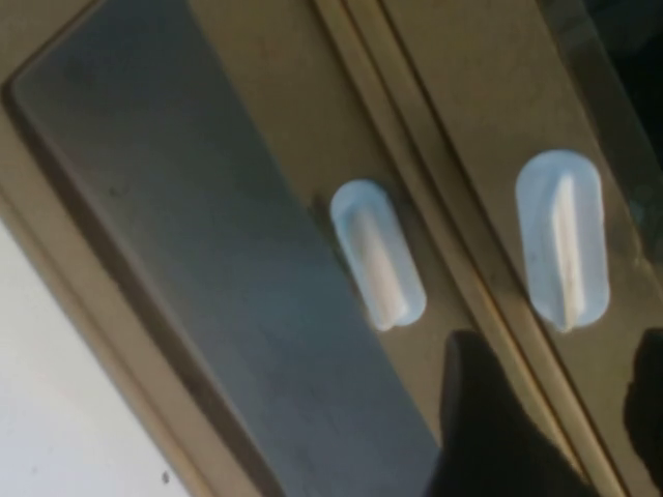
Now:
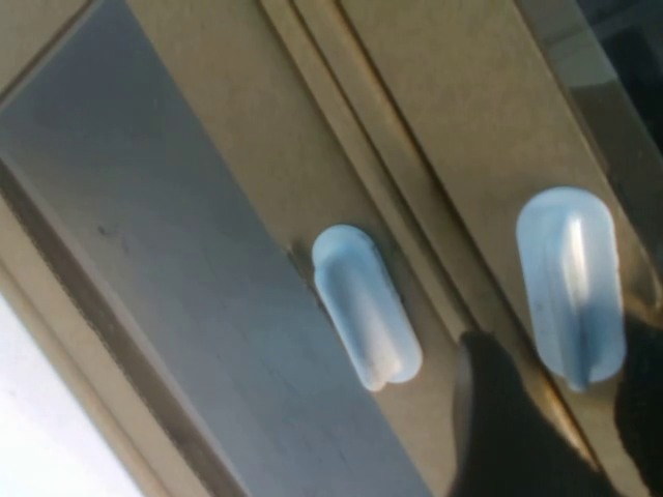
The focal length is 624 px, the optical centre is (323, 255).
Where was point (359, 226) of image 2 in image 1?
[377, 180]
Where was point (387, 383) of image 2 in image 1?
[394, 326]
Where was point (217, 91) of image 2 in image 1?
[249, 51]
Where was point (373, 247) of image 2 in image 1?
[388, 201]
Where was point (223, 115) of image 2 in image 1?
[254, 74]
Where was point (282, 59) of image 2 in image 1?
[314, 23]
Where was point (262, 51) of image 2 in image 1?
[296, 15]
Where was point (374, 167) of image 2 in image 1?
[394, 126]
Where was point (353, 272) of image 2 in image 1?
[370, 223]
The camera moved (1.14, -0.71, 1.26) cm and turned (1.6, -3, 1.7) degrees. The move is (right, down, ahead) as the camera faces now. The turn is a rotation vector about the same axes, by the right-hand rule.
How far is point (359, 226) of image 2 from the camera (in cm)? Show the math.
In image 1: (377, 180)
Lens distortion: small
Corrected for the turn = (377, 180) rotated by (-1.6, 3, -1.7) degrees = (408, 195)
Disparity in x = 408 - 359 = 49 px
Pixels from centre = 408 - 323 = 85 px
Depth = (focal length * move right - pixels from centre * move ahead) / disparity = (624 * 1.14 - 85 * 1.26) / 49 = (711.36 - 107.1) / 49 = 604.26 / 49 = 12.3 cm
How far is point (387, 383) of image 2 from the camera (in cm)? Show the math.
In image 1: (394, 326)
Lens distortion: small
Corrected for the turn = (394, 326) rotated by (-1.6, 3, -1.7) degrees = (430, 342)
Disparity in x = 430 - 387 = 43 px
Pixels from centre = 430 - 323 = 107 px
Depth = (focal length * move right - pixels from centre * move ahead) / disparity = (624 * 1.14 - 107 * 1.26) / 43 = (711.36 - 134.82) / 43 = 576.54 / 43 = 13.4 cm
